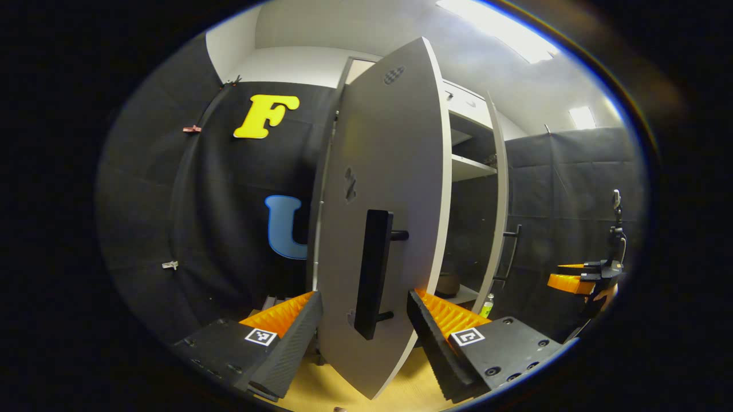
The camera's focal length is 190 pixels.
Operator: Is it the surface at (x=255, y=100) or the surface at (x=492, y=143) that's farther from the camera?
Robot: The surface at (x=255, y=100).
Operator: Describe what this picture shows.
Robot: A gripper with orange and black fingers is in front of a partly open grey cabinet door with a black handle, with dark curtains and large yellow and blue letters behind it.
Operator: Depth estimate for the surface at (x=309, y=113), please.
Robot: About 838 millimeters.
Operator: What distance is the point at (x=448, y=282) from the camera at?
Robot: About 445 millimeters.
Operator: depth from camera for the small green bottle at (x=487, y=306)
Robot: About 653 millimeters.
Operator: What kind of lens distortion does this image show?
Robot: It has a strong fisheye look, with a curved view surrounded by black.
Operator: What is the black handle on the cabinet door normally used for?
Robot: Pulling the door open or closed
